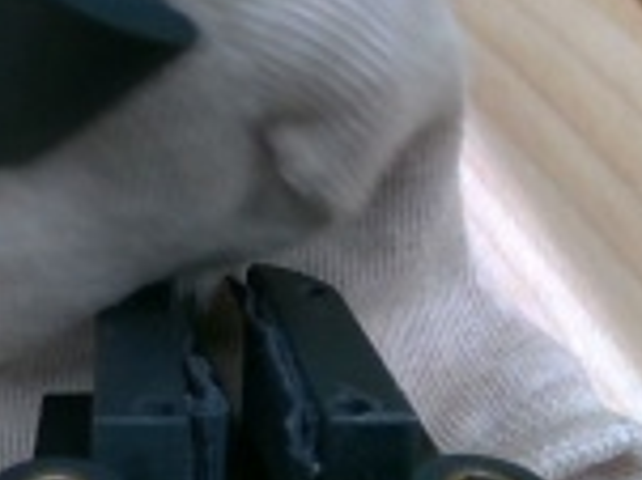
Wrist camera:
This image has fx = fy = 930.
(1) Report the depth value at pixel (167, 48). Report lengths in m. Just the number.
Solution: 0.062
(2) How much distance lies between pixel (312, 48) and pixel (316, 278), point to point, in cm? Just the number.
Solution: 3.6
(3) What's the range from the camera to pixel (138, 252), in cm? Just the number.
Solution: 8.5
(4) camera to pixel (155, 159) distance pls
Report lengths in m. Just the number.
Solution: 0.076
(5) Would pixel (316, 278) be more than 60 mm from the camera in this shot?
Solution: yep
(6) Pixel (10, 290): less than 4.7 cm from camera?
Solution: nope
